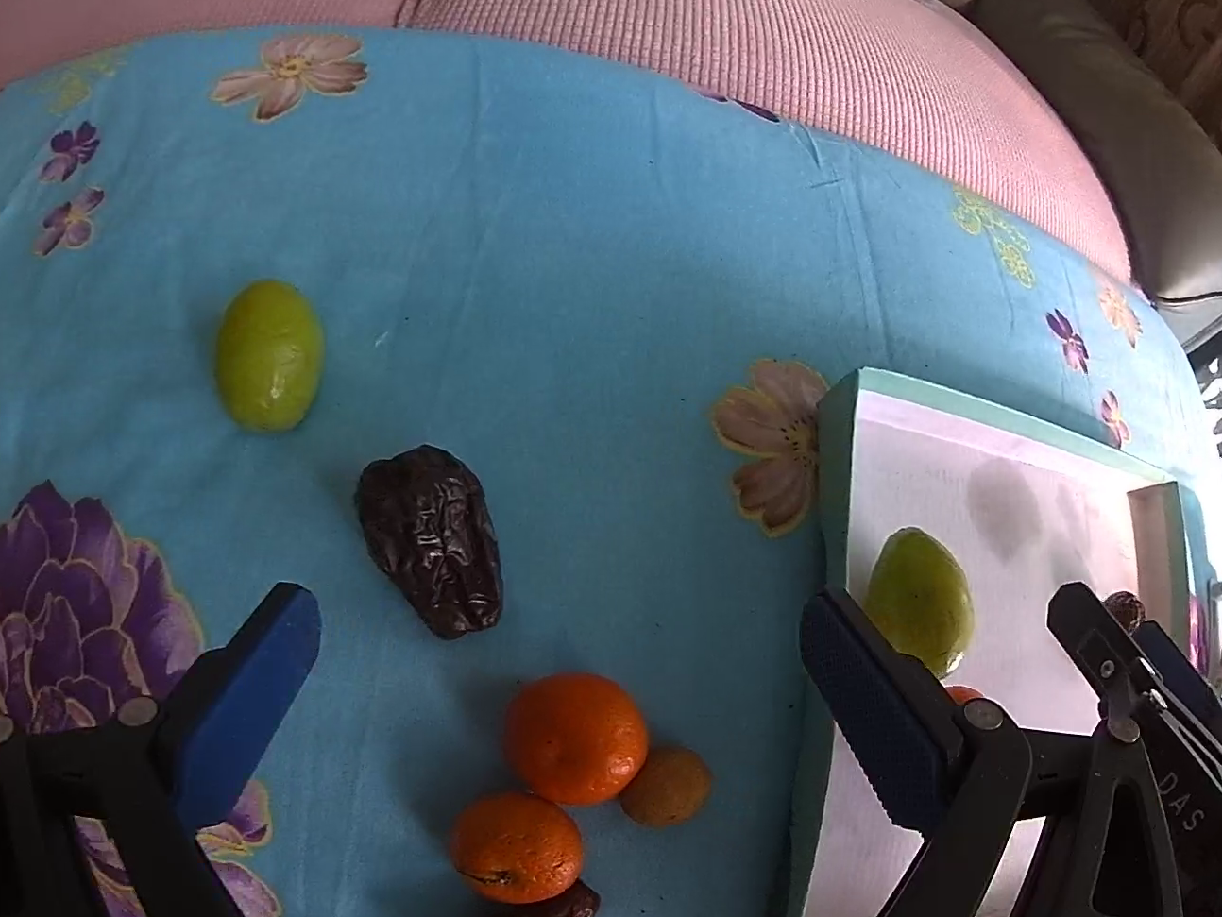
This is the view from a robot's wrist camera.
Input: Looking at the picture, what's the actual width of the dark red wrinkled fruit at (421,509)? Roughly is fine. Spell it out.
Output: Thirty-four millimetres
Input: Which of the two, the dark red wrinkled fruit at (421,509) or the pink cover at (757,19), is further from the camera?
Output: The pink cover
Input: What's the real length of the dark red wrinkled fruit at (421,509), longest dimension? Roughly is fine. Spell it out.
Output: Fifty-three millimetres
